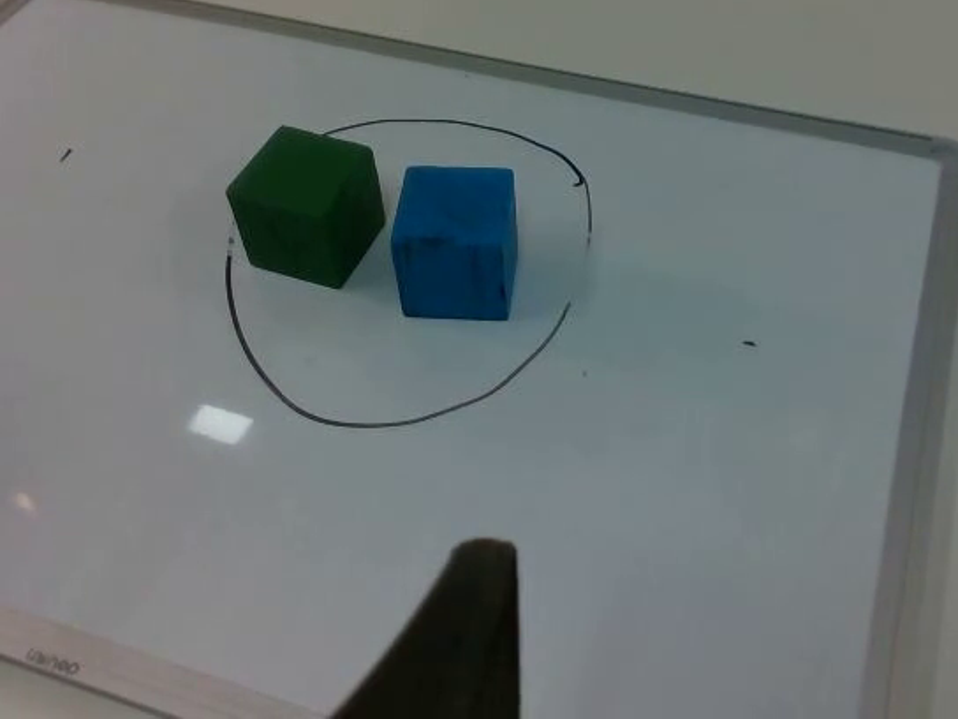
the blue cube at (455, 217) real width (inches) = 2.2
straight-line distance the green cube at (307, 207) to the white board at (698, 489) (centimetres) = 20.8
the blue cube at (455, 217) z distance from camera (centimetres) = 46.1
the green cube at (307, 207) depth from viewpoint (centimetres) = 47.2
